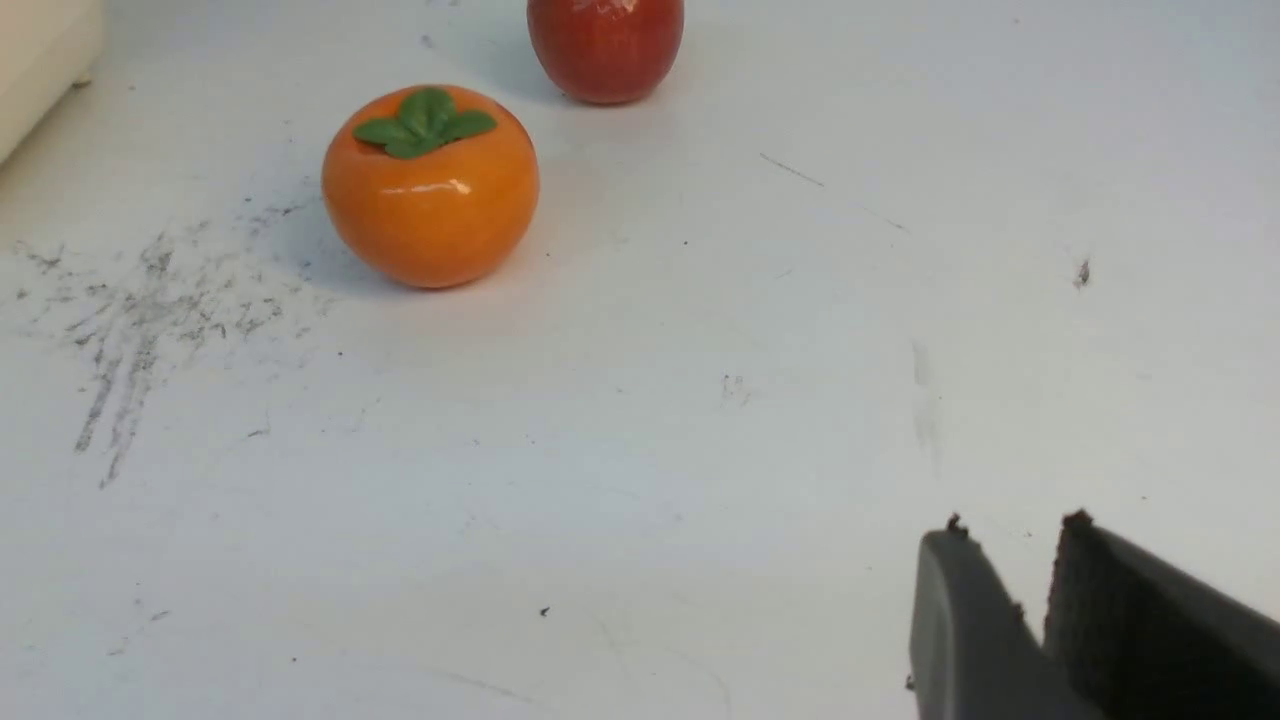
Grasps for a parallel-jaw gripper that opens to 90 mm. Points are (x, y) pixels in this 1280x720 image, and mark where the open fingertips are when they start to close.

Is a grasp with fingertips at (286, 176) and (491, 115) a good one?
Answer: No

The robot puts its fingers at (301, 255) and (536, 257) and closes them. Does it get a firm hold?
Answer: No

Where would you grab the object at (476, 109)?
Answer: [[316, 215], [548, 172]]

